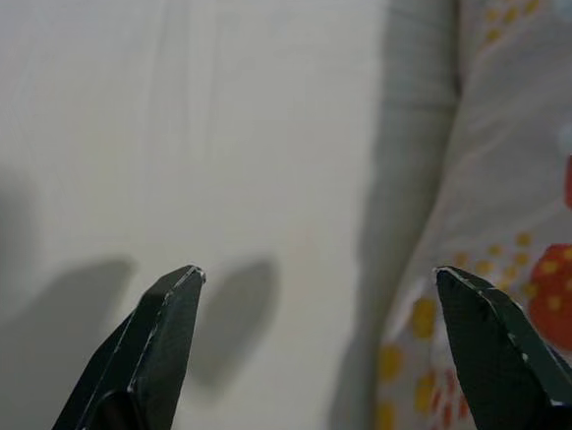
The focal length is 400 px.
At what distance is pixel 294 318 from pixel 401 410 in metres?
0.059

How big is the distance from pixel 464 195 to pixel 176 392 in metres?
0.154

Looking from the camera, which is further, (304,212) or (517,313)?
(304,212)

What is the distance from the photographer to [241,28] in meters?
0.205

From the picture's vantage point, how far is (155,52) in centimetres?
18.7

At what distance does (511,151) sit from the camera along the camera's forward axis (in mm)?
172

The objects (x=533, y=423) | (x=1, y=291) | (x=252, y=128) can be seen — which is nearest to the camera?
(x=533, y=423)

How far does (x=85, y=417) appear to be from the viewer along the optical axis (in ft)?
0.210

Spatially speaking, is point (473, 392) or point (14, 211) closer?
point (473, 392)

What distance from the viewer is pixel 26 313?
0.141 metres

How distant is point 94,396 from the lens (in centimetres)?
6.7

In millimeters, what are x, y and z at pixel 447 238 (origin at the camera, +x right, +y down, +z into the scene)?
(75, 11, 185)

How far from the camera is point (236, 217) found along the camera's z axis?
17.9 cm

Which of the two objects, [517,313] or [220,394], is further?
[220,394]

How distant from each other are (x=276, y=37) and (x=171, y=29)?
0.054 meters

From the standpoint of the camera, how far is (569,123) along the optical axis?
15.2cm

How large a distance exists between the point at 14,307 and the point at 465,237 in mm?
178

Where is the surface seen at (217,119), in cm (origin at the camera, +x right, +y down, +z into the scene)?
(-3.2, -4.5, 18.8)

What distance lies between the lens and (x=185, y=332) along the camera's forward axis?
0.097 meters

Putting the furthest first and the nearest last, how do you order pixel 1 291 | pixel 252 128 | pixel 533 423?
pixel 252 128 → pixel 1 291 → pixel 533 423

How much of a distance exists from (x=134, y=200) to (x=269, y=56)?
10.3 cm

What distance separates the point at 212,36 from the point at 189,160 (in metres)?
0.068

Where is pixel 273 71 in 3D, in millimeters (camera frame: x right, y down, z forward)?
(-6, -75, 208)
